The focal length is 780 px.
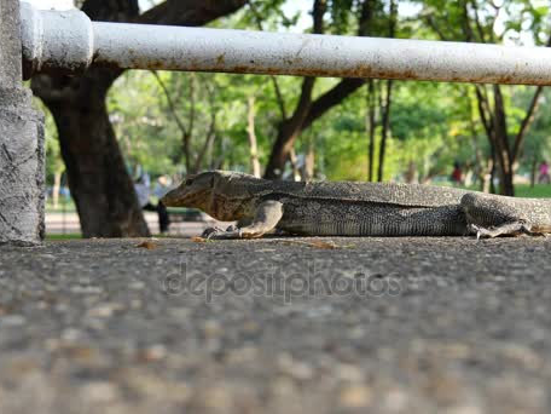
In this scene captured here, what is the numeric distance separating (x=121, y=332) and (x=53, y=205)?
46.8 meters

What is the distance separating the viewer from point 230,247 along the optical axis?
13.1ft

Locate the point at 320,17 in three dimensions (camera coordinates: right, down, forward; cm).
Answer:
(83, -346, 1425)

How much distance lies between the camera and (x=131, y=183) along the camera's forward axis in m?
10.7

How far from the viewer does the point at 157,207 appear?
1850cm

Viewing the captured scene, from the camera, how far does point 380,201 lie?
5.45m

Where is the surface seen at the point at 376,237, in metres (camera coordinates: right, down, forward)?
(0.66, 0.20, 5.06)

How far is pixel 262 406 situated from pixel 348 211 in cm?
413

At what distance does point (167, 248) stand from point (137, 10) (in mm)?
6787

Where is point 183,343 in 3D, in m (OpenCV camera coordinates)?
(-0.21, 0.30, 1.73)

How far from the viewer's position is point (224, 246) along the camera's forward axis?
161 inches

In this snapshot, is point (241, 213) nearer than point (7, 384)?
No

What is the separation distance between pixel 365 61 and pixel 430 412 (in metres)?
3.66

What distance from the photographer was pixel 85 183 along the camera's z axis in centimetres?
1037

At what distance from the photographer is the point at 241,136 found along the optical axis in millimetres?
33546

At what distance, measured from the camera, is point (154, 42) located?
447 centimetres

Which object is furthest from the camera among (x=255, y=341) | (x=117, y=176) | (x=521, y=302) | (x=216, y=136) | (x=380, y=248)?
(x=216, y=136)

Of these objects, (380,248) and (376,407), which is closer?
(376,407)

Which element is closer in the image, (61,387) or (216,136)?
(61,387)

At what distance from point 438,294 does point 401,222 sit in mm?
3099

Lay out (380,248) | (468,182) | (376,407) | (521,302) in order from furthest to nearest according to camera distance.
1. (468,182)
2. (380,248)
3. (521,302)
4. (376,407)

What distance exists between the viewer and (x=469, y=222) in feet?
17.1

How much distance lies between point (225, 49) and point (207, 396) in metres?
3.40
